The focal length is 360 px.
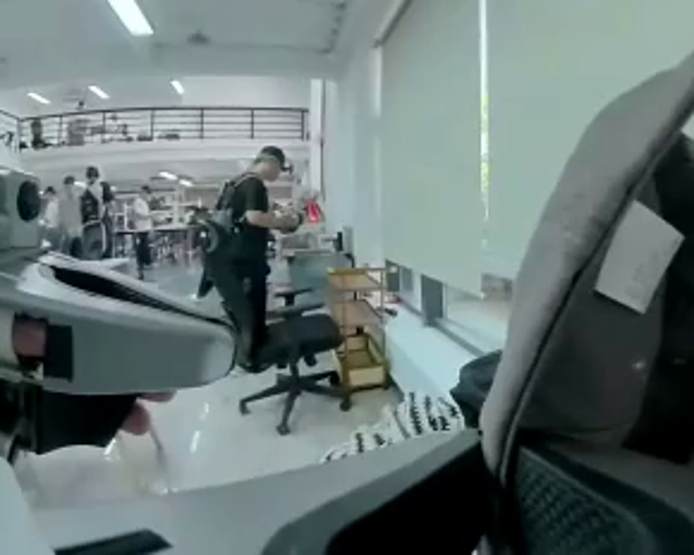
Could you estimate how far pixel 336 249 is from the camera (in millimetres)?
3323

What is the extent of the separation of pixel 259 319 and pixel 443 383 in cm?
111.6

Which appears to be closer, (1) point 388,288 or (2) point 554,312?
(2) point 554,312

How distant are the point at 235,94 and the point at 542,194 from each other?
4.698 metres

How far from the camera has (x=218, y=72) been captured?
3437 millimetres

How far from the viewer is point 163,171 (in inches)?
190.43

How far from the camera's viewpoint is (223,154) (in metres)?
4.786

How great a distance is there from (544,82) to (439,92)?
910mm

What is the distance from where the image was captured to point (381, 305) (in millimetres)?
2648

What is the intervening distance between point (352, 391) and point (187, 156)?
13.011 ft

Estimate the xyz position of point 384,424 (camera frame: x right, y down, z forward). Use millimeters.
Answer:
(103, 492, 1190)

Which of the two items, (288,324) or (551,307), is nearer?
(551,307)

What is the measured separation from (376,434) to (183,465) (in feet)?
4.329

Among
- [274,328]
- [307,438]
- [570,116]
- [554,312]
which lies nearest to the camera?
[554,312]

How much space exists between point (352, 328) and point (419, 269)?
0.633m

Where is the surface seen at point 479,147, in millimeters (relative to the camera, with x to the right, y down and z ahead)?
(514, -541, 1354)

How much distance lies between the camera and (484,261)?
140.3 centimetres

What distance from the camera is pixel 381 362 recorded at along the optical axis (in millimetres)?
2406

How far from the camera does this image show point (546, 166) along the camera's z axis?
94.2 cm

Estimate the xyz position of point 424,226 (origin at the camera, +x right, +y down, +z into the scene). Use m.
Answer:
(0.436, -0.299, 2.059)

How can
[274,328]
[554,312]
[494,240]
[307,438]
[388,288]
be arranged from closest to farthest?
[554,312], [494,240], [307,438], [274,328], [388,288]

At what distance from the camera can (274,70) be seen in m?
3.568

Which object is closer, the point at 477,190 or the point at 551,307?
the point at 551,307
